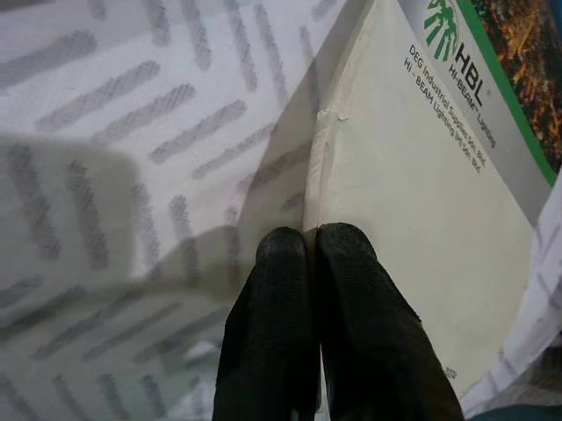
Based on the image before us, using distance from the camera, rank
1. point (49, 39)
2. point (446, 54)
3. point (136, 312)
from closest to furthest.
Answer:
1. point (49, 39)
2. point (136, 312)
3. point (446, 54)

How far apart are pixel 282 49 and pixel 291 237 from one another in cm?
5.6

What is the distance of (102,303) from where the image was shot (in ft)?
0.317

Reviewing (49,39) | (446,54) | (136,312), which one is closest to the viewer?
(49,39)

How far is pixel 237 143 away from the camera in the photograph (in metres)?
0.105

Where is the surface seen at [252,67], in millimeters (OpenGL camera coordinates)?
(-9, 42, -103)

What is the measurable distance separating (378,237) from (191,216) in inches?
2.38

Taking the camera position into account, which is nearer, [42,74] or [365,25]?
[42,74]

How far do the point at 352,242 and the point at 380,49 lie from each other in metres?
0.065

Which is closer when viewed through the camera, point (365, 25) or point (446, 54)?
point (365, 25)

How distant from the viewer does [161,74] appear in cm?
9.2

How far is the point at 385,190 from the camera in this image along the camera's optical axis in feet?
0.386

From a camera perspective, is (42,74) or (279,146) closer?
(42,74)

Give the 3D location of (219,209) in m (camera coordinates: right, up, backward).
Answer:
(-0.019, 0.001, -0.106)

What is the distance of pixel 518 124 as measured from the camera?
16.6 centimetres

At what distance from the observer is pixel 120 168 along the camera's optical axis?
92mm

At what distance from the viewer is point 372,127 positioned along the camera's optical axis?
11.2 cm

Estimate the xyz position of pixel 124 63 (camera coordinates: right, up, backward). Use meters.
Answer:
(-0.040, 0.037, -0.087)

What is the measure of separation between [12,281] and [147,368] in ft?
0.151

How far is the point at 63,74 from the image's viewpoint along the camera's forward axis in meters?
0.081

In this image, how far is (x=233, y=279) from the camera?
0.113 metres

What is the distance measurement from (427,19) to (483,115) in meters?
0.052

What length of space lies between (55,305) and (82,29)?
6.8 centimetres
